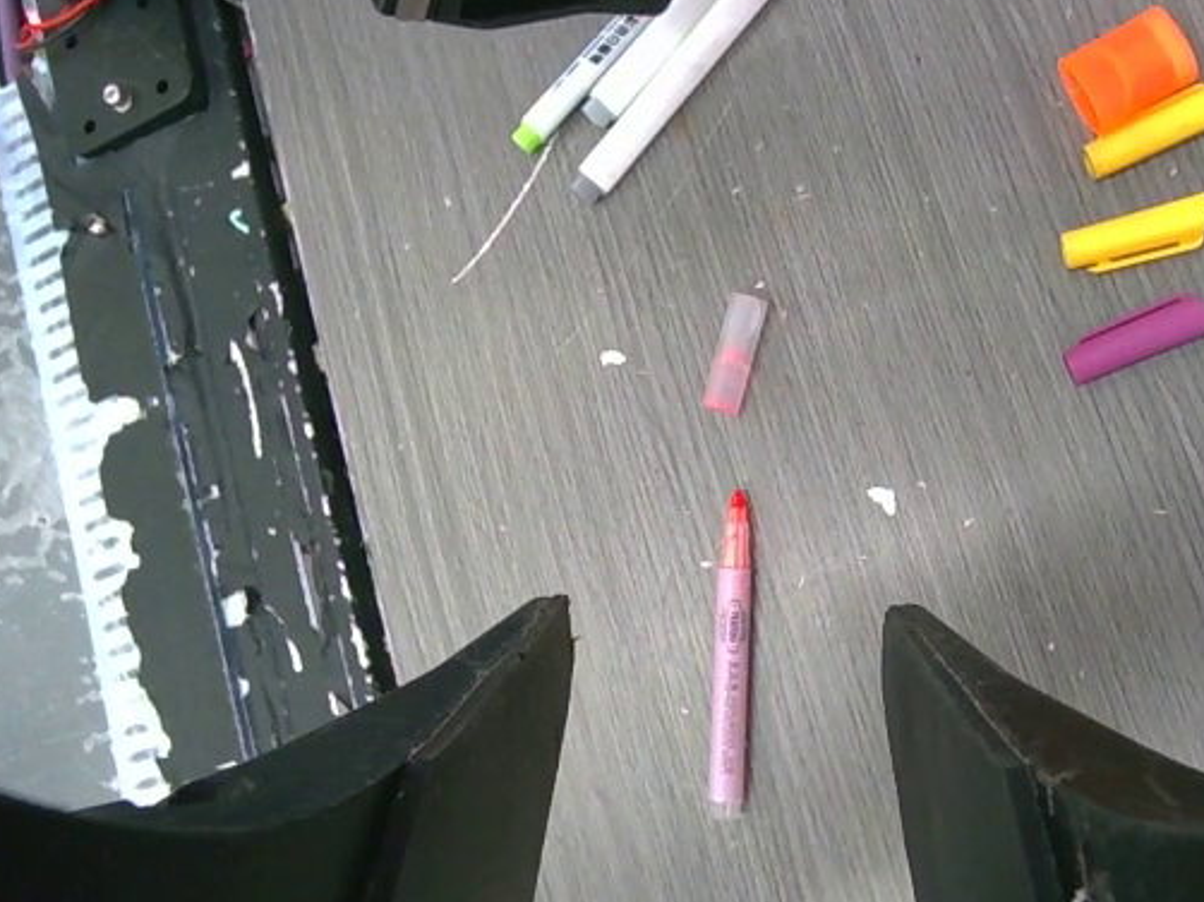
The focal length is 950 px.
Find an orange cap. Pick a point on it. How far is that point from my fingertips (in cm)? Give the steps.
Where the fingertips would meet: at (724, 623), depth ~ 14.9 cm
Orange cap: at (1138, 65), depth ~ 27.2 cm
Forward = object depth - fingertip depth = 27.2 - 14.9 = 12.3 cm
Right of the fingertips ~ 11.9 cm
Down from the fingertips ~ -14.7 cm
Distance = sqrt(forward**2 + right**2 + down**2) = sqrt(12.3**2 + 11.9**2 + (-14.7)**2) = 22.6 cm
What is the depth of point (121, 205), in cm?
39.2
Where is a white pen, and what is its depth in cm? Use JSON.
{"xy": [610, 161], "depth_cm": 32.3}
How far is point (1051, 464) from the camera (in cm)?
28.7
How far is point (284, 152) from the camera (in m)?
0.373
